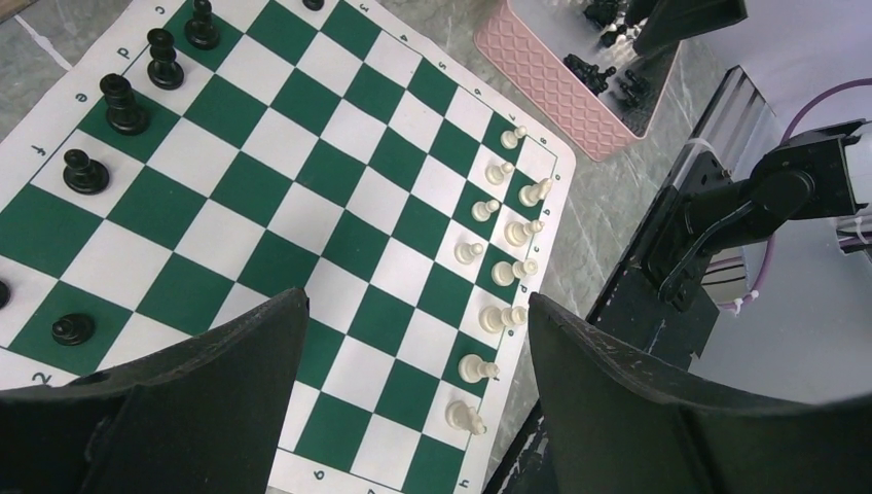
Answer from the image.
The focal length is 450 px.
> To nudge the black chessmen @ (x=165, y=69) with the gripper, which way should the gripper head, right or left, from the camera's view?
left
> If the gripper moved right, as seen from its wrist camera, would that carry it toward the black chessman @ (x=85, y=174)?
no
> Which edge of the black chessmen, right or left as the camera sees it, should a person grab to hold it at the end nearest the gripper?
right
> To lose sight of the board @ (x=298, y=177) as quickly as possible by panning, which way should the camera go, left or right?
right
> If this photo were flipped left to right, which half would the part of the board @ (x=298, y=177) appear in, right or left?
right
